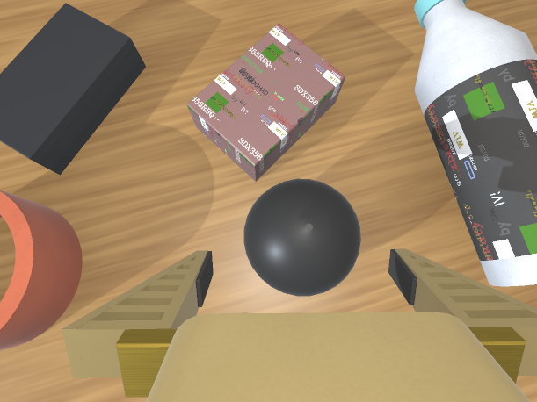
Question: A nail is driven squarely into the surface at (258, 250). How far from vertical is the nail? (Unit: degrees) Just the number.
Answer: 53

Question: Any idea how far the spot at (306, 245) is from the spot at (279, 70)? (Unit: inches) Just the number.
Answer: 4.8

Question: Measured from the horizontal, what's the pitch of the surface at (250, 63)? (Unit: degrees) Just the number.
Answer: 0

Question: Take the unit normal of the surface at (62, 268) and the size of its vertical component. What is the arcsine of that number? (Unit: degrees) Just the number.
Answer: 0

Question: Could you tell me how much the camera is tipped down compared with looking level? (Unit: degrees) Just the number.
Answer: 76

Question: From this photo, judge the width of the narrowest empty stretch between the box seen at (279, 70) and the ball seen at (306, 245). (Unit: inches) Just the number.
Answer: 0.7

